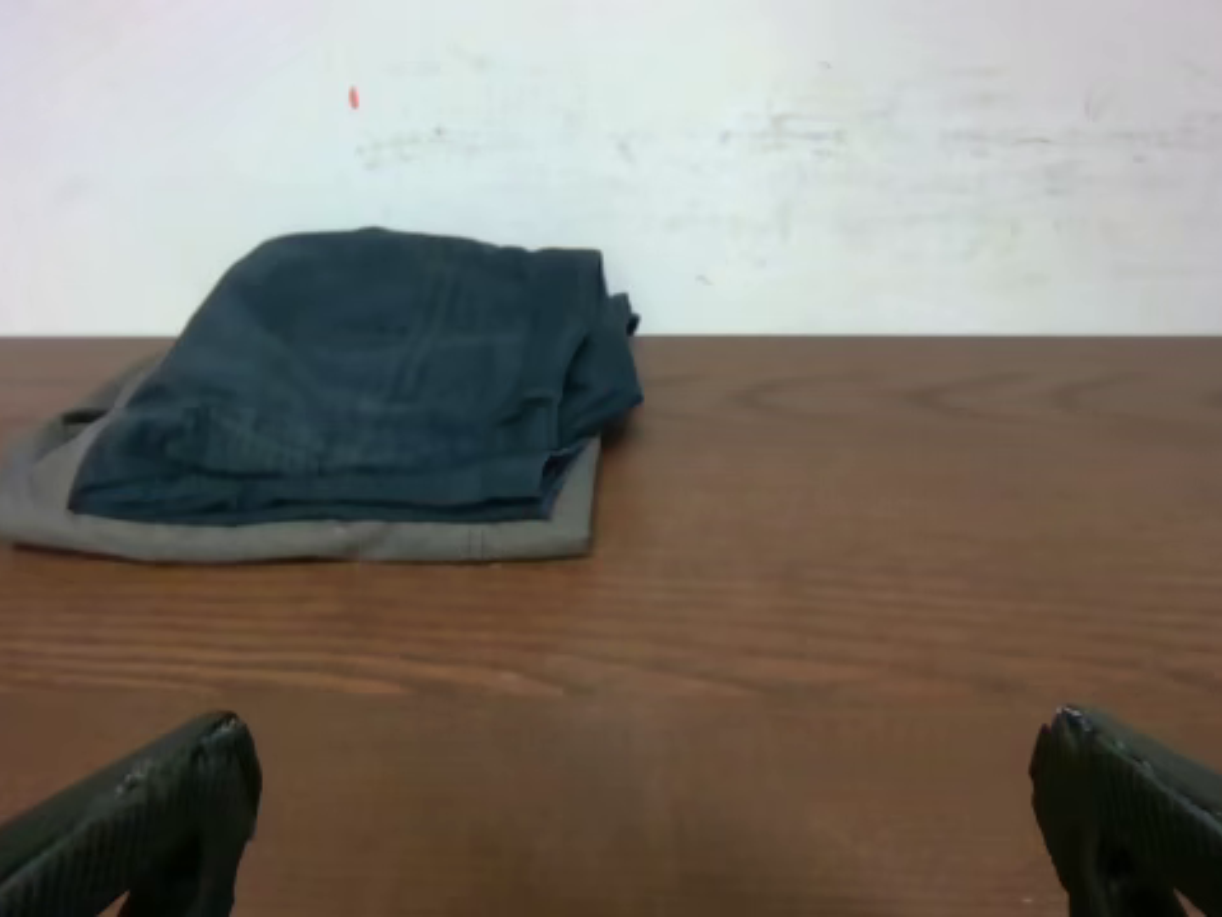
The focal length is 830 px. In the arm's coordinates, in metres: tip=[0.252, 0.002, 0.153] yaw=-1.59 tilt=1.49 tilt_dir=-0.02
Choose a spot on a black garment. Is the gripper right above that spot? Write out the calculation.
Black garment: pixel (385, 383)
Where the gripper would land: below the picture
Gap right in the picture ≈ -0.140 m
Gap up in the picture ≈ 0.340 m
Picture right, in the arm's axes = (cos(yaw), sin(yaw)) = (cos(-1.59), sin(-1.59)) = (-0.019, -1.000)
Picture up, in the arm's axes = (-sin(yaw), cos(yaw)) = (1.000, -0.019)
Move = gap right × picture right + gap up × picture up = -0.140 × (-0.019, -1.000) + 0.340 × (1.000, -0.019) = (0.343, 0.134) m
Goal = tip + move = (0.252, 0.002) + (0.343, 0.134) = (0.595, 0.136) m
Length of the move = √(0.343² + 0.134²) = 0.368 m
Lined up (within 0.02 m)? 0.368 ≥ 0.02, so no
